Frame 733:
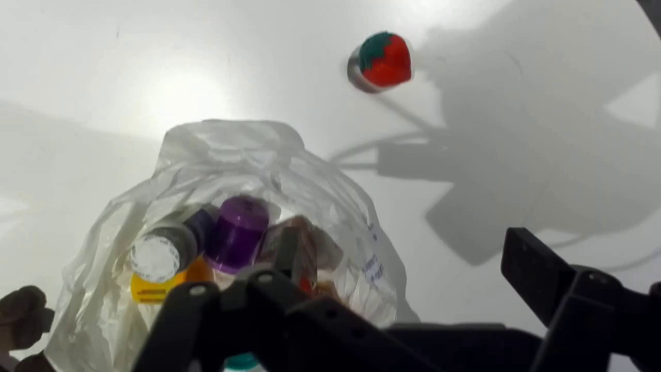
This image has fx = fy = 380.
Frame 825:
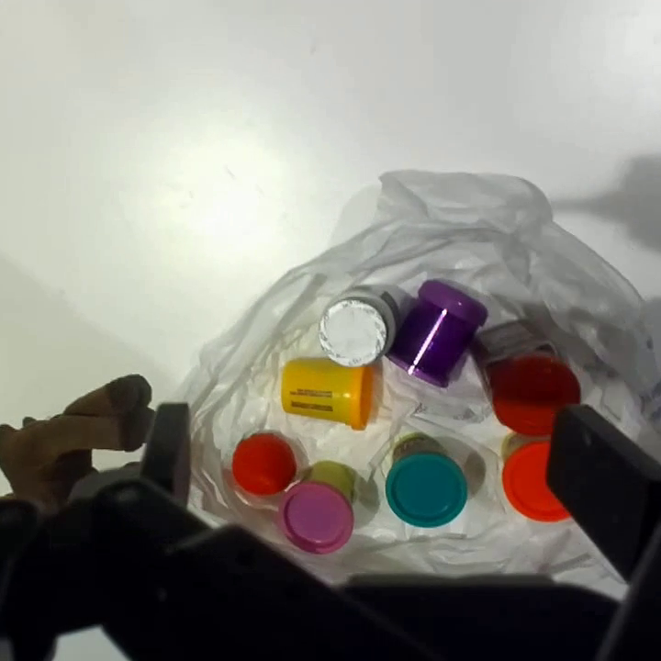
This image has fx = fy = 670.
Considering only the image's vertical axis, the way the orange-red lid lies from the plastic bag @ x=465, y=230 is down.
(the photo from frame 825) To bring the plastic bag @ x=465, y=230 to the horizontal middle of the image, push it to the left.
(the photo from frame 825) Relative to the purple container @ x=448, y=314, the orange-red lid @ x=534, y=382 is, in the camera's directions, 2 centimetres to the right, 4 centimetres down and 7 centimetres back.
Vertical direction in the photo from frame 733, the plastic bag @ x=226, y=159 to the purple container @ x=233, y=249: down.
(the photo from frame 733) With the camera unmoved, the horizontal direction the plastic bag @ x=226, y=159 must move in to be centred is right.
